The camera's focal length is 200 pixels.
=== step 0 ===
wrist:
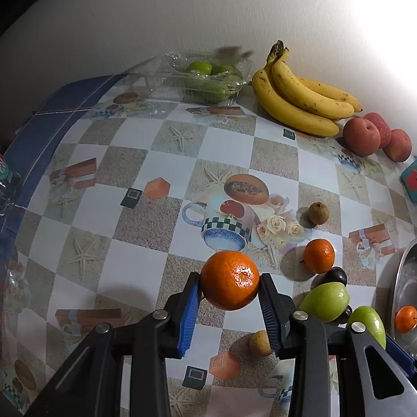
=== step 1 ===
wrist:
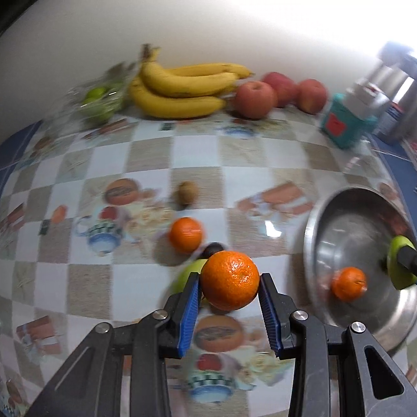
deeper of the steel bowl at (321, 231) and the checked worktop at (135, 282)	The steel bowl.
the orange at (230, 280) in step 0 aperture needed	3.5cm.
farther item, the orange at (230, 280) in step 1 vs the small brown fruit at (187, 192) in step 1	The small brown fruit.
